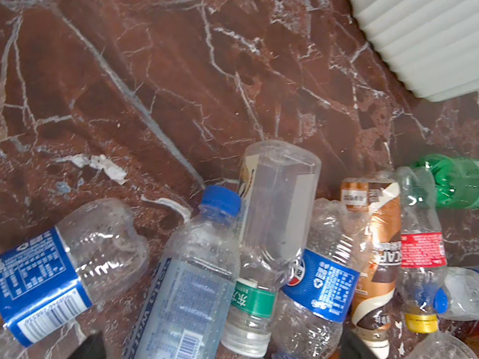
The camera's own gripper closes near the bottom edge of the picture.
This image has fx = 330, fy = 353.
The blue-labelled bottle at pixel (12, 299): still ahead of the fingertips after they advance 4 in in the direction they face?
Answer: no
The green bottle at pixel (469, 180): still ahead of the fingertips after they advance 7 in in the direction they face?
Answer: yes
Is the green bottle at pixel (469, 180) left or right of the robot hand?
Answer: right
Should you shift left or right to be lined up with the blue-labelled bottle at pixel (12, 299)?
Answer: left
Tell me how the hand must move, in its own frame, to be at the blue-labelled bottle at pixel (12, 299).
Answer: 4.5 in to the left, then 2.3 in down, then 2.9 in forward
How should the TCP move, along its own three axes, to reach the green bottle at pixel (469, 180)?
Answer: 11.4 in to the right, then 3.8 in down, then 10.5 in forward
